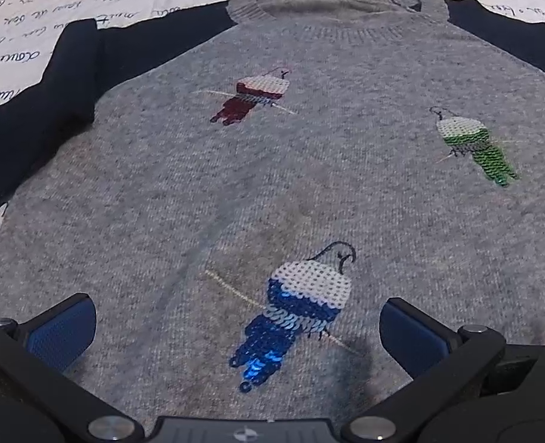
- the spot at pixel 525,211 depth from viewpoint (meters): 0.212
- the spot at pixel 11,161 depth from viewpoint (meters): 0.247
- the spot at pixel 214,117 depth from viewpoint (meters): 0.278
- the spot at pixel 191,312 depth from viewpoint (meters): 0.169
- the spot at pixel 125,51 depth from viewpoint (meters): 0.334
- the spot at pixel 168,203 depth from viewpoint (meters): 0.227
